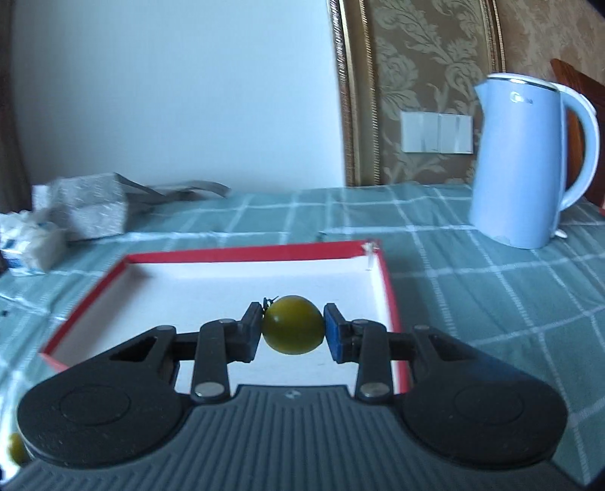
Prompt: Please report the distance between the lens and the spot at pixel column 369, row 106. Roughly is fine. Tell me briefly.
Response: I'd estimate 52cm.

Prompt: Please report the distance between the lens and the spot at pixel column 196, row 326. Roughly is fine. Tell me briefly.
Response: I'd estimate 25cm.

Prompt: Please report the distance between the lens and the spot at pixel column 77, row 331. Roughly is fine. Tell me briefly.
Response: I'd estimate 23cm.

Prompt: Please report the distance between the lens and the spot at pixel column 290, row 248. Roughly is fine. Tell me briefly.
Response: I'd estimate 31cm.

Prompt: Please report the distance between the lens and the spot at pixel column 515, row 248. Roughly is fine. Tell me briefly.
Response: I'd estimate 30cm.

Prompt: Please report the distance between the lens and the spot at pixel column 129, row 329. Roughly is fine. Tell me briefly.
Response: I'd estimate 25cm.

